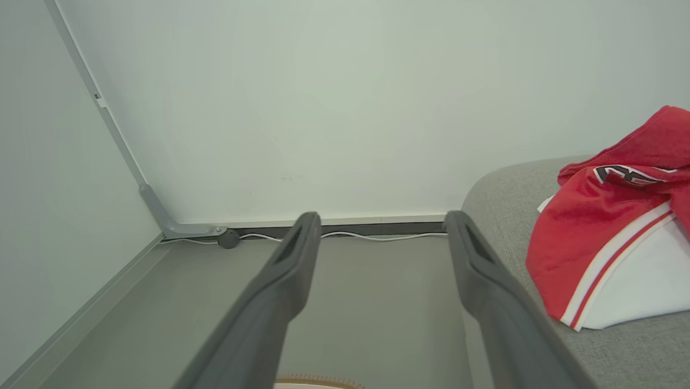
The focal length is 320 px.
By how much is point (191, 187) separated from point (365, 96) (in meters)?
0.585

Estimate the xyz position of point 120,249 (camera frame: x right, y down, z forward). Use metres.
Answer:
(-0.596, 0.148, 0.888)

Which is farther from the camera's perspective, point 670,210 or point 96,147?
point 96,147

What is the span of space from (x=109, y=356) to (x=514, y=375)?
0.943 metres

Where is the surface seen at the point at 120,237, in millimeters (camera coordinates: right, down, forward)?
(-596, 115, 890)

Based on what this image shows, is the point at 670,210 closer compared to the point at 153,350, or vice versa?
the point at 670,210

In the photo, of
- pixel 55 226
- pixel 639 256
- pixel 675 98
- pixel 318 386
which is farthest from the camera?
pixel 55 226

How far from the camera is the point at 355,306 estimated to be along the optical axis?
0.724 m

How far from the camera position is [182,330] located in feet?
2.512

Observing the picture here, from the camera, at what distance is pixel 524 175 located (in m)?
0.445

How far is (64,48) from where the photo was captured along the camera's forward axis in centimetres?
76.5

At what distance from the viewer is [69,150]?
771mm

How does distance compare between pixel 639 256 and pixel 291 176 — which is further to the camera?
pixel 291 176

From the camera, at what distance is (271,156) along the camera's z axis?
0.868m

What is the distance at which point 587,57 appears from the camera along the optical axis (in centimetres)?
59.4

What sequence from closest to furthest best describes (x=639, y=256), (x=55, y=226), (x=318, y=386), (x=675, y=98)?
(x=639, y=256) < (x=318, y=386) < (x=675, y=98) < (x=55, y=226)

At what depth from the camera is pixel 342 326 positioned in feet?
2.237

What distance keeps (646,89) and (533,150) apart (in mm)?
249

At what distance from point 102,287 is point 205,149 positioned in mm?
429

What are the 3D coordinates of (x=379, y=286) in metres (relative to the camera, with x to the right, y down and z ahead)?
(0.086, 0.221, 0.761)

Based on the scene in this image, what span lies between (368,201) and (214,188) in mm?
453

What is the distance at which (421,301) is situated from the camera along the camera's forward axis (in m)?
0.698

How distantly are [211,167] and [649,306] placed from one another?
3.080 feet
